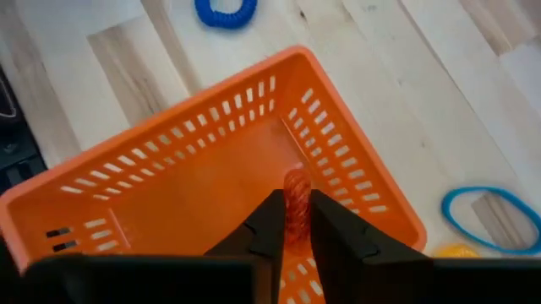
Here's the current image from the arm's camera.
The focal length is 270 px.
The estimated depth of pixel (107, 19) from the camera is 189 millimeters.
Pixel (308, 207) lies at roughly 101 millimeters from the camera.
Along the camera's viewing axis, pixel (460, 192) is 189 millimeters out.
